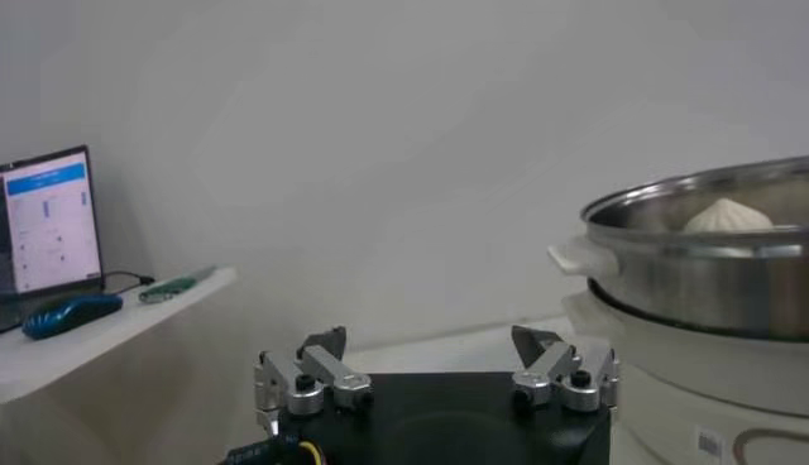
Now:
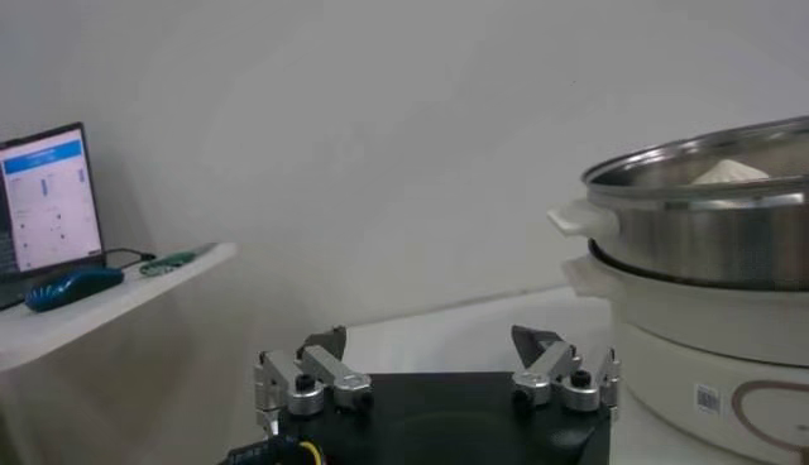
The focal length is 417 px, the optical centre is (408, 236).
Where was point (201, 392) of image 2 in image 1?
[196, 416]
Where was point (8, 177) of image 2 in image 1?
[10, 198]
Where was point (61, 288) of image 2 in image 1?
[59, 316]
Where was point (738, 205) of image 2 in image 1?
[737, 254]
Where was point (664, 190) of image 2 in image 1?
[662, 235]
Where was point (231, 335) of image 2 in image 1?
[228, 359]
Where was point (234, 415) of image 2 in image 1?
[229, 440]
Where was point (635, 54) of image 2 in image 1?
[632, 89]
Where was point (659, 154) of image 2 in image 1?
[657, 190]
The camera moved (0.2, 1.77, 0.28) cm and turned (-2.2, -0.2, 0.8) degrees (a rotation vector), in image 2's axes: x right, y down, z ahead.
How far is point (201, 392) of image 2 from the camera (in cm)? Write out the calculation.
In image 1: (196, 416)
Lens distortion: small
Without the rotation = (196, 416) rotated by (2.2, 0.2, -0.8) degrees = (204, 400)
Disparity in y = 400 - 392 = 8 px, too small to triangulate
Depth by eye ≈ 84.2 cm
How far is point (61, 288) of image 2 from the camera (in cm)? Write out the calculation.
In image 1: (59, 316)
Lens distortion: small
Without the rotation = (59, 316) rotated by (2.2, 0.2, -0.8) degrees = (65, 304)
Disparity in y = 304 - 288 = 16 px
Pixels from centre = 304 - 236 = 68 px
Depth = (focal length * move down - pixels from centre * move ahead) / disparity = (417 * 1.77 - 68 * 0.28) / 16 = (738.09 - 19.04) / 16 = 719.05 / 16 = 44.9 cm
